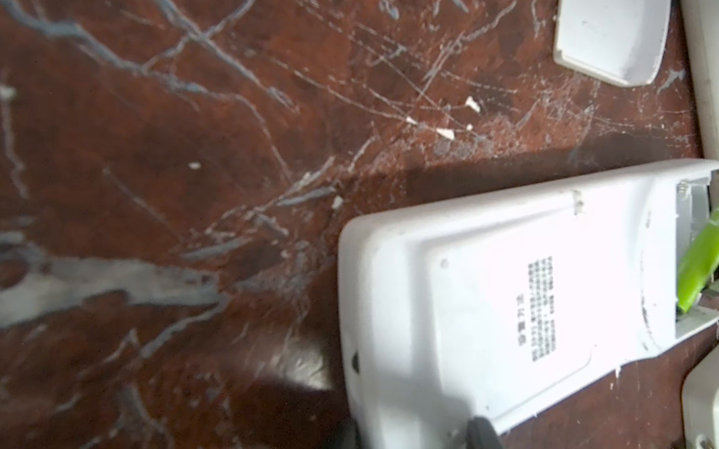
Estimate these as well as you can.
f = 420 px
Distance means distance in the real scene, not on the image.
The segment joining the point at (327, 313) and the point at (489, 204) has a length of 4 cm.
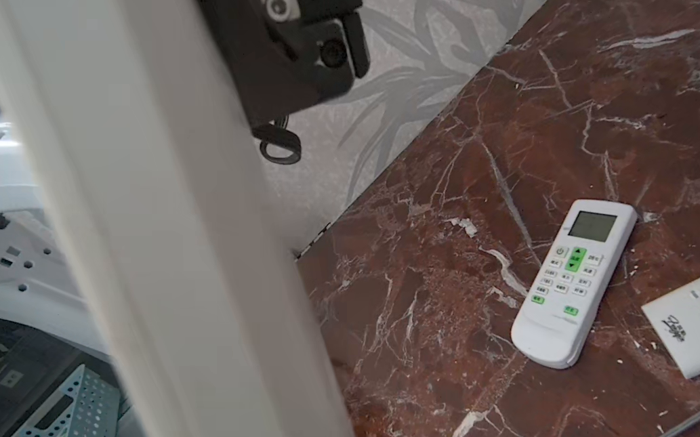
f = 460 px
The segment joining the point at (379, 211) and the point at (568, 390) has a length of 36 cm.
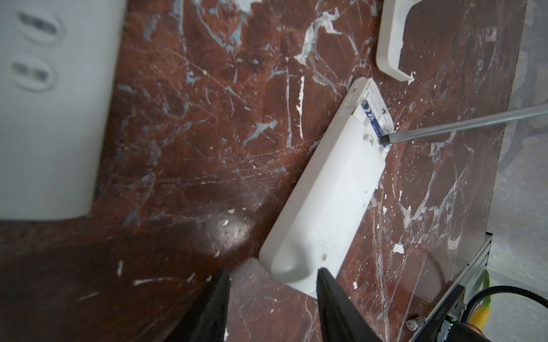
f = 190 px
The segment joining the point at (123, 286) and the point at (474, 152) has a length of 44 cm.
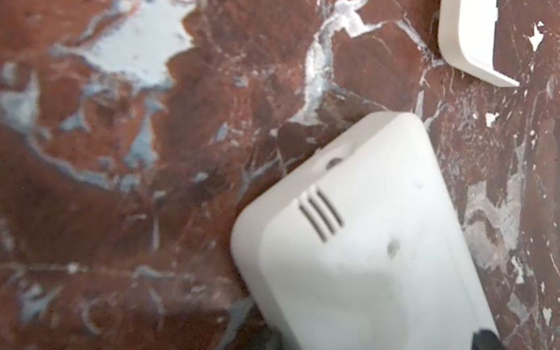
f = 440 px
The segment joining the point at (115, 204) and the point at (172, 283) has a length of 2 cm.
